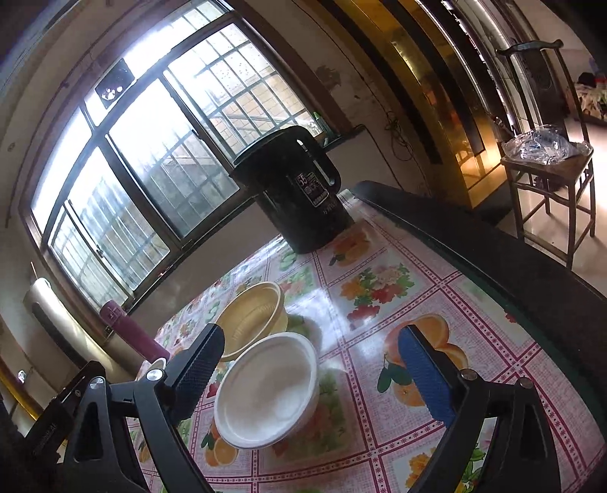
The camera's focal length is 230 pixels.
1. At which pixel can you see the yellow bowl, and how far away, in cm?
(252, 319), 37.6 centimeters
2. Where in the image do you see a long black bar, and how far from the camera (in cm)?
(493, 247), 19.1 centimeters
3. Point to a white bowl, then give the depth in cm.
(266, 391), 23.5 centimeters
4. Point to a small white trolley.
Not in the image
